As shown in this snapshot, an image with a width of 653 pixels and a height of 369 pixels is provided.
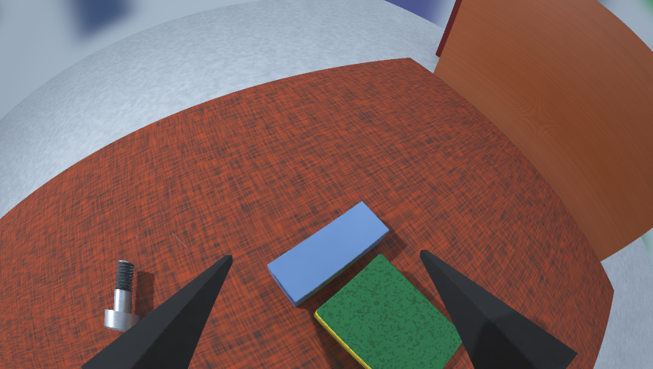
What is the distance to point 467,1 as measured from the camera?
36.8cm

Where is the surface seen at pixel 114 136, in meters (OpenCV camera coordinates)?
(-1.563, -0.355, 1.286)

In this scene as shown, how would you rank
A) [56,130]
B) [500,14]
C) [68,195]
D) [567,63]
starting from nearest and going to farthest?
[68,195] < [567,63] < [500,14] < [56,130]

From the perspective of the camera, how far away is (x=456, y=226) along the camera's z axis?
219mm

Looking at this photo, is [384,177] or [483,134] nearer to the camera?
[384,177]

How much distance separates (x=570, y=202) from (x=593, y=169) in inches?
3.75

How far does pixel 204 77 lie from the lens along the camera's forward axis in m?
1.747

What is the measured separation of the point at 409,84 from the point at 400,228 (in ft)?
0.879

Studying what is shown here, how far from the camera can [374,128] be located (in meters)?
0.285

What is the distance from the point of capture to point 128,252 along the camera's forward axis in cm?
16.2

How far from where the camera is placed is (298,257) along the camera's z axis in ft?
0.520

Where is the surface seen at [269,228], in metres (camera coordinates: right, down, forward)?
(-0.048, 0.037, 0.197)

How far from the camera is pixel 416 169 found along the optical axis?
255 millimetres

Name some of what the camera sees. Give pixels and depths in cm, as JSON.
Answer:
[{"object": "block", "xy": [327, 253], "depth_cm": 16.2}, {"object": "bolt", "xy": [122, 300], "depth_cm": 12.1}, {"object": "sponge", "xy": [388, 321], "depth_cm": 13.2}]

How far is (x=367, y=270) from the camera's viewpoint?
0.493 ft

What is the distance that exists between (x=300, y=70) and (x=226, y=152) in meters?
1.916

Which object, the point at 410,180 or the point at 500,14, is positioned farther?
the point at 500,14

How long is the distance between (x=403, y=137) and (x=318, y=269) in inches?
7.75
